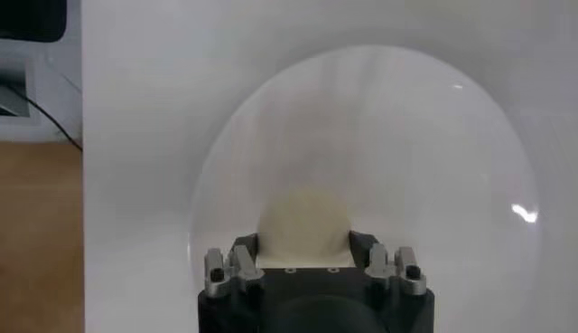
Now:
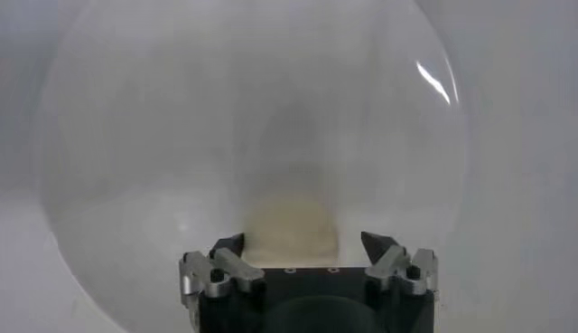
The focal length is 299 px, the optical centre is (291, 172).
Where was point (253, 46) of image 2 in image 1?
[356, 139]
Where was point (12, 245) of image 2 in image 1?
[153, 297]
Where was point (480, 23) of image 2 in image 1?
[548, 114]
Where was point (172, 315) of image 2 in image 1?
out of view
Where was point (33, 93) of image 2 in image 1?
[182, 175]
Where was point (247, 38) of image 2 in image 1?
[351, 133]
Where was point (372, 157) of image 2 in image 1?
[449, 234]
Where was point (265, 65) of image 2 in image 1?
[364, 155]
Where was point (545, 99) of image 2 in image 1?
out of view
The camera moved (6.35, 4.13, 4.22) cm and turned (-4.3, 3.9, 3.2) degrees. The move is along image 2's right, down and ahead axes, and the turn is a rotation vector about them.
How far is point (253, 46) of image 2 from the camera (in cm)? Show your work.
Same point in image 1: (356, 139)
Lens distortion: small
Without the rotation = (356, 139) rotated by (4.3, -3.9, -3.2) degrees = (333, 114)
Disparity in x = 333 − 253 = 80 px
Pixels from centre = 333 − 291 = 42 px
Depth = (focal length × move right − pixels from centre × move ahead) / disparity = (299 × 6.35 − 42 × 4.22) / 80 = (1898.65 − 177.24) / 80 = 1721.41 / 80 = 21.5 cm
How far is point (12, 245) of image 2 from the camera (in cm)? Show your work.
Same point in image 1: (153, 297)
Lens distortion: small
Without the rotation = (153, 297) rotated by (4.3, -3.9, -3.2) degrees = (139, 283)
Disparity in x = 139 − 12 = 127 px
Pixels from centre = 139 − 291 = -152 px
Depth = (focal length × move right − pixels from centre × move ahead) / disparity = (299 × 6.35 − (-152) × 4.22) / 127 = (1898.65 − (-641.44)) / 127 = 2540.09 / 127 = 20.0 cm
